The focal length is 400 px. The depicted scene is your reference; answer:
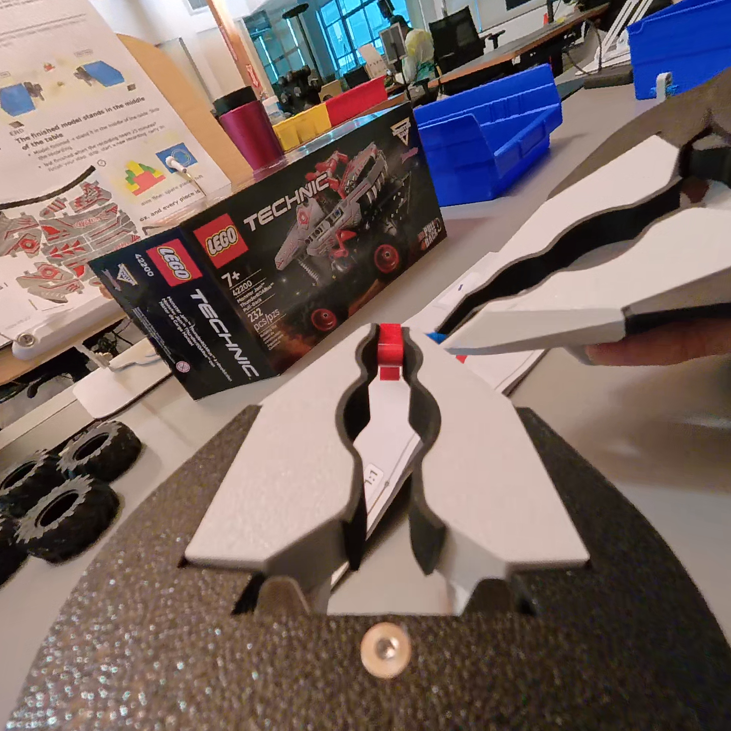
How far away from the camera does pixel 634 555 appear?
62mm

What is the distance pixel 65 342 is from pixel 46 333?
0.075 feet

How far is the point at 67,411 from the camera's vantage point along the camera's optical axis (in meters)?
0.49

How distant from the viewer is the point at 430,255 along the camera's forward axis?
1.466ft

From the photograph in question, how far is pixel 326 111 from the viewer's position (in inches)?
76.20

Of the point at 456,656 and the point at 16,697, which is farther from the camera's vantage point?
the point at 16,697

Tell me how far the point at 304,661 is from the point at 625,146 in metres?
0.18

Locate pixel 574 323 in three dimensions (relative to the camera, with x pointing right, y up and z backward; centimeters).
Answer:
(6.8, 1.3, -12.6)

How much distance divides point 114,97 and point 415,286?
34.7 cm

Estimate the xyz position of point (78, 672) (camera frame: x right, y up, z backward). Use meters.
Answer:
(-0.036, -0.039, -0.053)

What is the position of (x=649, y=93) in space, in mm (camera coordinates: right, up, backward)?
(452, 430, -620)

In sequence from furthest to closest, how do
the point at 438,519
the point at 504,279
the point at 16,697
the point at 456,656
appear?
the point at 16,697, the point at 504,279, the point at 438,519, the point at 456,656

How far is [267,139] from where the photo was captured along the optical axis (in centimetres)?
56.9

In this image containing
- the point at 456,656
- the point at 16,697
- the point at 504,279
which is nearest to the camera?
the point at 456,656

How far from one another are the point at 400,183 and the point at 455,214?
5.53 inches

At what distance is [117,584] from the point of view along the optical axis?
0.205 feet

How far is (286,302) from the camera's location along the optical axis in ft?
1.16

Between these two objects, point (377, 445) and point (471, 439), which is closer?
point (471, 439)

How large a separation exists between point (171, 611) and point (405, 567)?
0.462 ft

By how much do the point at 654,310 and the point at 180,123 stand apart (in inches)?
19.16

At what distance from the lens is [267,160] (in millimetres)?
581

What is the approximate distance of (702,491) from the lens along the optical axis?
0.15 metres
